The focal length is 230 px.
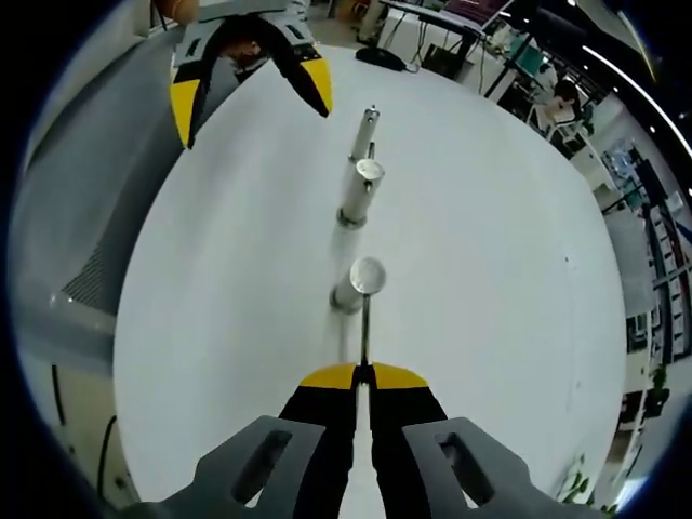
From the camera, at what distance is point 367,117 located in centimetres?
16.9

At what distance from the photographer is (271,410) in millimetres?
132

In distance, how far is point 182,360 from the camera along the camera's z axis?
125 mm

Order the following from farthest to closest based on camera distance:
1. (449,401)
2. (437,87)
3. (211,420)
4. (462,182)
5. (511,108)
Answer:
1. (511,108)
2. (437,87)
3. (462,182)
4. (449,401)
5. (211,420)

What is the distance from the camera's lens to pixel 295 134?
0.221 metres

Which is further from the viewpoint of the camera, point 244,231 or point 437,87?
point 437,87

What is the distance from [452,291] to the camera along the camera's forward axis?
0.197 m

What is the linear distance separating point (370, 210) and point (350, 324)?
10.4 cm

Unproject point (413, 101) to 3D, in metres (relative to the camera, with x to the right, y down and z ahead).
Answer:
(0.094, -0.275, 0.308)

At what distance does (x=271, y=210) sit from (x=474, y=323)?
0.688ft

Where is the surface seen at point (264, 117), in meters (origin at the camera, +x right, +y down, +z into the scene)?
(-0.115, -0.181, 0.223)

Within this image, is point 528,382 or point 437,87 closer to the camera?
point 528,382

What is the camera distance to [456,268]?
206mm

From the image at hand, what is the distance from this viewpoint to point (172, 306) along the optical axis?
13.7 cm

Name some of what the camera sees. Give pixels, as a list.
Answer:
- cotter pin (366,323)

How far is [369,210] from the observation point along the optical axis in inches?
8.10

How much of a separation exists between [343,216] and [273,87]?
262 mm

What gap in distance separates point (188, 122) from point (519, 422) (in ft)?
1.274
